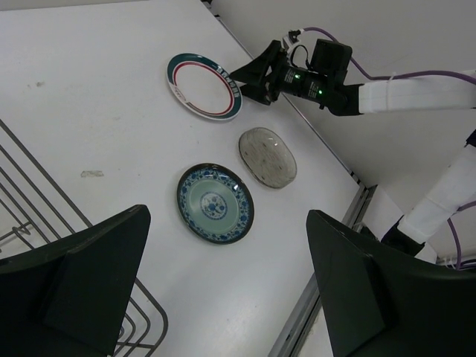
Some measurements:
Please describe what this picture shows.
The picture shows a white table with three round plates or dishes and part of a wire rack, with a white and black robot arm reaching in from the right and two dark gripper fingers in the foreground.
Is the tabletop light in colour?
Yes, the tabletop is white.
How far forward of the tool tip is the blue-green plate near (215, 203), along the tool axis?
0.218 m along the approach axis.
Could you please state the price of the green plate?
The price of the plate cannot be determined from the photo.
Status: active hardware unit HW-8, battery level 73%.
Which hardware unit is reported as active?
The active hardware unit is HW-8.
Relative to the gripper, how far over to the left or right is the blue-green plate near (215, 203)?
0.036 m left, approximately.
How far across, left or right, is the rack near (30, 178) from the jaws?
About 0.271 m left.
How far does the arm still need to advance before the fingertips are even with the rack near (30, 178)?
0.162 m.
